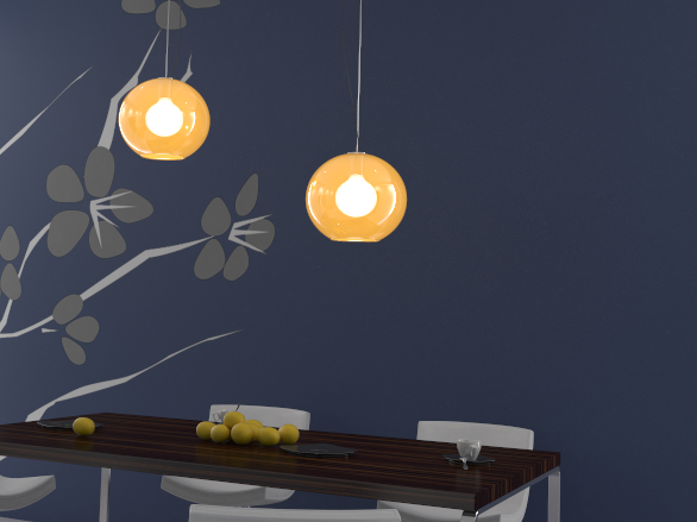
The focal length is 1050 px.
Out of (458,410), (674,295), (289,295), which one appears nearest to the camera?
(674,295)

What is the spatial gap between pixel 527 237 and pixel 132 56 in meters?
2.53

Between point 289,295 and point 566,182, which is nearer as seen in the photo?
point 566,182

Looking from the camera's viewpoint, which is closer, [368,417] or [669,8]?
[669,8]

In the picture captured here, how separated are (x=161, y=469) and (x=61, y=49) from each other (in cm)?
363

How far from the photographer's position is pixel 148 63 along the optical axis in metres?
5.95

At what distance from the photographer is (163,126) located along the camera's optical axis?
3919 mm

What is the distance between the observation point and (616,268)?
193 inches

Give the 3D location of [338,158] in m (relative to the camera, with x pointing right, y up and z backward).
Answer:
(-0.04, 0.36, -3.68)

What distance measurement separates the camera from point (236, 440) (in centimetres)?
377

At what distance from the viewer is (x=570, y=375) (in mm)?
4949

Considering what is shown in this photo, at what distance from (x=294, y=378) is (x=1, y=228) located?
2.16m

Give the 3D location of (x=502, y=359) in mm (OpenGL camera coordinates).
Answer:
(722, -464, -5073)

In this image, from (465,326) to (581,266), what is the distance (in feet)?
2.01

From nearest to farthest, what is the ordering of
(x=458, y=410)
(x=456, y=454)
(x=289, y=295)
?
(x=456, y=454)
(x=458, y=410)
(x=289, y=295)

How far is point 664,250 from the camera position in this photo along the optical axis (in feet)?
15.8

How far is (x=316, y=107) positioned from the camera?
5.52m

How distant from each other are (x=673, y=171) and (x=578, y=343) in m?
0.88

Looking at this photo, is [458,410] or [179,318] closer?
[458,410]

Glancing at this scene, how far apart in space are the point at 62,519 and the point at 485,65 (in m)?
3.45

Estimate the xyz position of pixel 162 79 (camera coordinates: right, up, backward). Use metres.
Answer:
(-0.72, 0.70, -4.02)

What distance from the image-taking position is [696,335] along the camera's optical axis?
15.6 ft

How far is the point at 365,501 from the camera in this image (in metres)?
5.29
